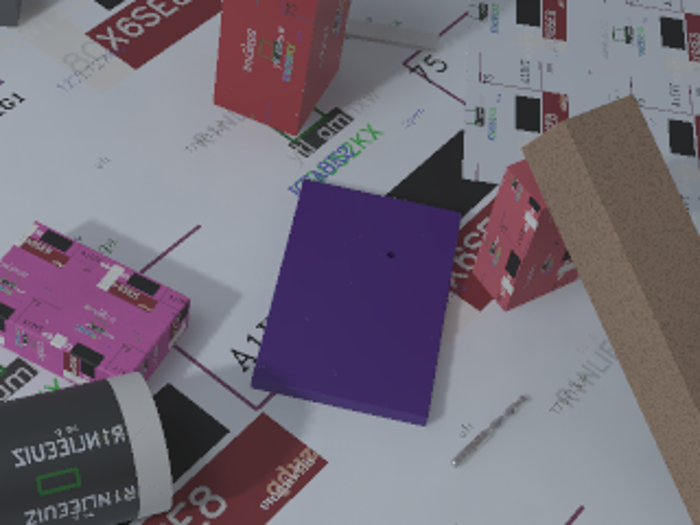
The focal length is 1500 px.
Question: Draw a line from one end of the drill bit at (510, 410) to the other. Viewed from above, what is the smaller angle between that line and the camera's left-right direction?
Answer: 48 deg

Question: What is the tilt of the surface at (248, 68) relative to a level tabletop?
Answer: 90 deg

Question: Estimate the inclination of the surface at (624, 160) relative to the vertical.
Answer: 63 deg

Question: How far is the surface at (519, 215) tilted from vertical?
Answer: 0 deg

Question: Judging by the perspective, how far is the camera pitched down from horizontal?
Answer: 50 deg

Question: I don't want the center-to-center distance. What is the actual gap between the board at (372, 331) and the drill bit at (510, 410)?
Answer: 0.022 meters

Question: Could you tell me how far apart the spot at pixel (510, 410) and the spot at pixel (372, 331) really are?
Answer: 0.081 meters

